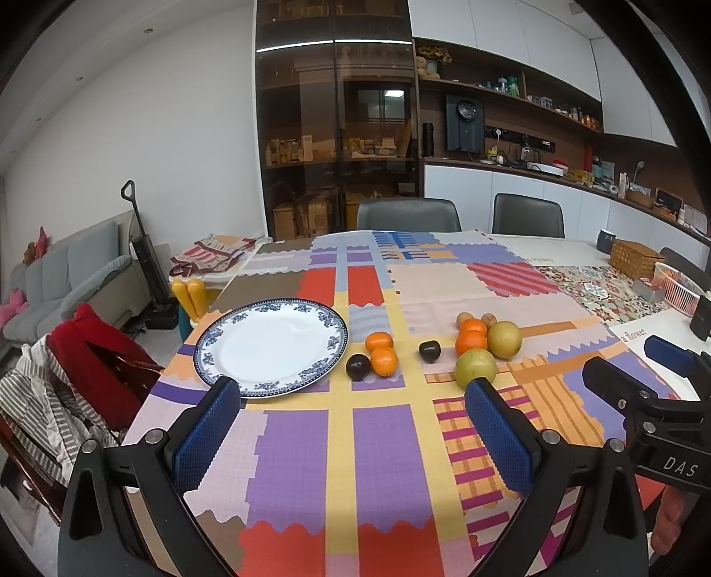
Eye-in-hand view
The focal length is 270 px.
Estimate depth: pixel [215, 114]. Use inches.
51.0 in.
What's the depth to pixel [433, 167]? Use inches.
46.8 in.
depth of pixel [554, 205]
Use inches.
36.2 in.
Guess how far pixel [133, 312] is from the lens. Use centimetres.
160.5 cm.
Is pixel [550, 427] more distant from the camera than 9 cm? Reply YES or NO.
YES.
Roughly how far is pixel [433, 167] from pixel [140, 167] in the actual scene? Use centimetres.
199.6 cm.
